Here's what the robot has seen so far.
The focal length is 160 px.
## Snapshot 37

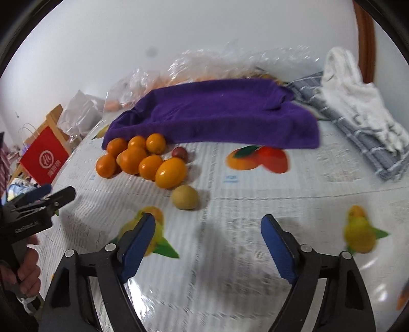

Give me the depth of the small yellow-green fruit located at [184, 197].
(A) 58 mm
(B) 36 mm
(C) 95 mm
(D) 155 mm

D

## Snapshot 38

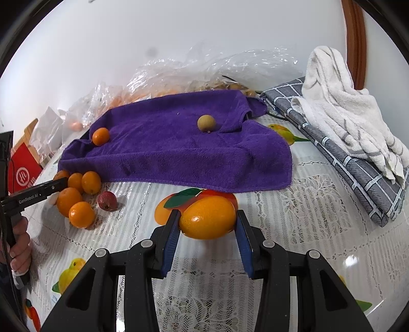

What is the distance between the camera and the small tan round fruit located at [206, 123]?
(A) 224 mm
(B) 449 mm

A

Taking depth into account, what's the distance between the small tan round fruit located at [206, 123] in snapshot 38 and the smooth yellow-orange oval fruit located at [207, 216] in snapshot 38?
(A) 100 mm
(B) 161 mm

B

